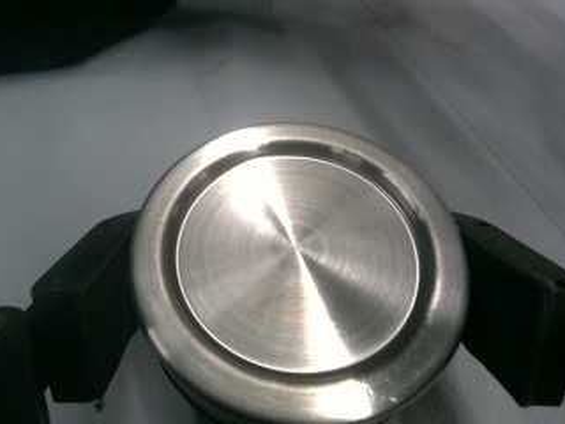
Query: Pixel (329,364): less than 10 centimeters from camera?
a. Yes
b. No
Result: a.
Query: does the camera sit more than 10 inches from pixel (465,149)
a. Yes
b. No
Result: b.
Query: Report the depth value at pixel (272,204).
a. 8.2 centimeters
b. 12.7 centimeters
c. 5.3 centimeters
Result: a.
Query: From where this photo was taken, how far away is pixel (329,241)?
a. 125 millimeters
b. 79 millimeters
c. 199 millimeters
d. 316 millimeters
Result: b.
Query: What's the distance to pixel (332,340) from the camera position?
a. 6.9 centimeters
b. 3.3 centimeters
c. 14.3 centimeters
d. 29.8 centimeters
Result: a.
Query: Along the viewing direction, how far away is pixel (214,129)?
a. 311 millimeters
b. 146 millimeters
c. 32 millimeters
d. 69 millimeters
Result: b.
